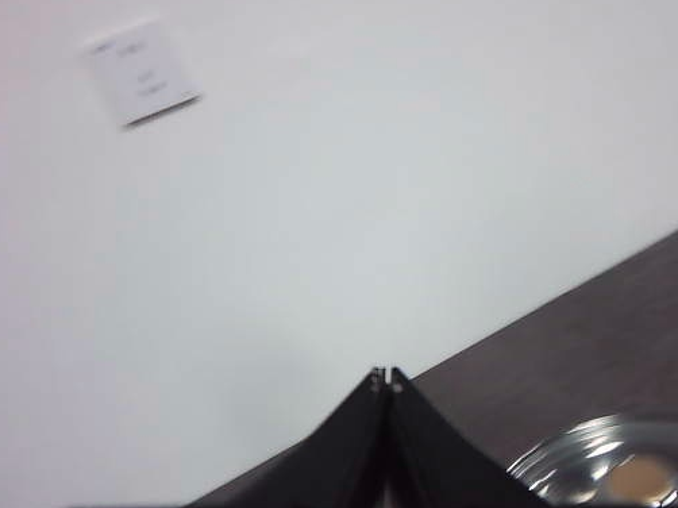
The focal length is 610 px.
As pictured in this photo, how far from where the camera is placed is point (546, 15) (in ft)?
2.713

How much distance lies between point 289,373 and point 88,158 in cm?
37.0

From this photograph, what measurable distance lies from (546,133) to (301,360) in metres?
0.476

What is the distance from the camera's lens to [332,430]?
10.1 cm

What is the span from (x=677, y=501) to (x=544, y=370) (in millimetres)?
451

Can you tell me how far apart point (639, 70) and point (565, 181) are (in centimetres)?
19.5

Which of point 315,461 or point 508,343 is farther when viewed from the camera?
point 508,343

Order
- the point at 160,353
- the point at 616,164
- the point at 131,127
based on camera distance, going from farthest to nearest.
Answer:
the point at 616,164 > the point at 160,353 > the point at 131,127

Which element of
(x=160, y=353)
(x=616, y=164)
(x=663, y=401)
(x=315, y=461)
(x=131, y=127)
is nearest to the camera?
(x=315, y=461)

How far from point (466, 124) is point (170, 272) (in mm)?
434

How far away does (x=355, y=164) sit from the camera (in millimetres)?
804

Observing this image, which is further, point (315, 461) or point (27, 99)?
point (27, 99)

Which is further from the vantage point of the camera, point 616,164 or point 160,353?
point 616,164

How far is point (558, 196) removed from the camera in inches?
35.65

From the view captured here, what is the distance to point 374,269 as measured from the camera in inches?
33.37

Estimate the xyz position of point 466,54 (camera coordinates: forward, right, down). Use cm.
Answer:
(81.1, 17.0, -26.5)

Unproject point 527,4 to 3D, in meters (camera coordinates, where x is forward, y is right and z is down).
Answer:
(0.817, 0.253, -0.335)

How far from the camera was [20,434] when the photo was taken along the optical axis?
2.517 ft

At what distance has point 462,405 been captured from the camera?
0.798m

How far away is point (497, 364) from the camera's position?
33.57 inches

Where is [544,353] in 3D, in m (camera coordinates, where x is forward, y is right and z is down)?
(0.833, 0.286, 0.138)

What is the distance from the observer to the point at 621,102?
895 millimetres

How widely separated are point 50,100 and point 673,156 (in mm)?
886
